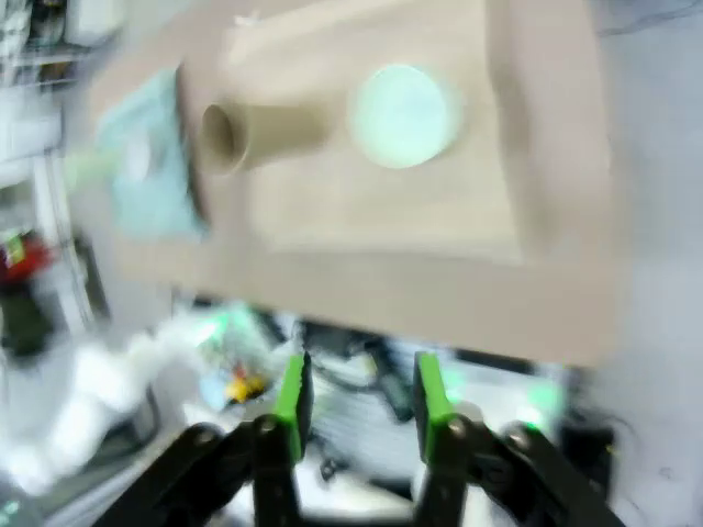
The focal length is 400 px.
real distance the brown cup @ (263, 137) to pixel (539, 152) (cm): 31
camera-to-brown cup @ (263, 137) distance (cm): 42
depth to pixel (539, 152) (cm): 39
sensor-to-pixel (338, 88) distance (cm): 49
pixel (681, 112) z distance from camera (cm): 80
